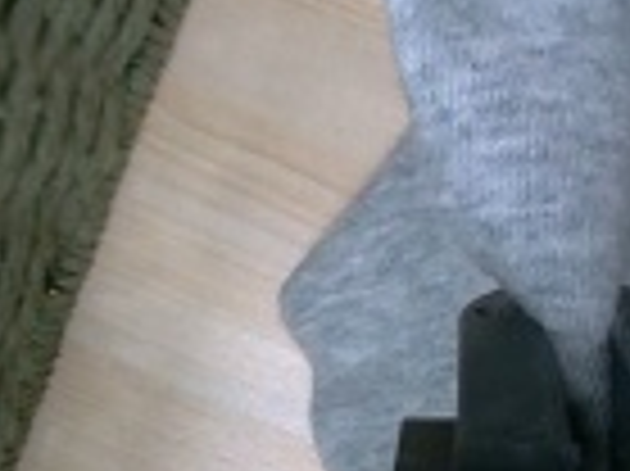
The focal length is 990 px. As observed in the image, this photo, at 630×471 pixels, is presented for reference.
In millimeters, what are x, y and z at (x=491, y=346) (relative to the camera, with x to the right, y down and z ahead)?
(17, 11, 95)

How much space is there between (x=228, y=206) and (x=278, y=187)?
1.0 cm

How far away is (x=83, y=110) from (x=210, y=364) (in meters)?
0.055

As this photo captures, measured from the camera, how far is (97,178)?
18.8 centimetres

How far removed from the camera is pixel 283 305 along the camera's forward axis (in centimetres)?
18.9

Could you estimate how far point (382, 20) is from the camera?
18.6cm

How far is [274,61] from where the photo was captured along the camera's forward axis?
19.1 cm

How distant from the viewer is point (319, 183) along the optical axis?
0.626 ft

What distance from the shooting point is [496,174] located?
0.092m

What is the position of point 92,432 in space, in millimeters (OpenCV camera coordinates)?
(-44, 40, 204)

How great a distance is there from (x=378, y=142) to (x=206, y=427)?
0.216ft

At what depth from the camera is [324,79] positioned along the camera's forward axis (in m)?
0.189

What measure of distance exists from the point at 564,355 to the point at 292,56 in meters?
0.106

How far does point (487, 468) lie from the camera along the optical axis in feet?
0.254

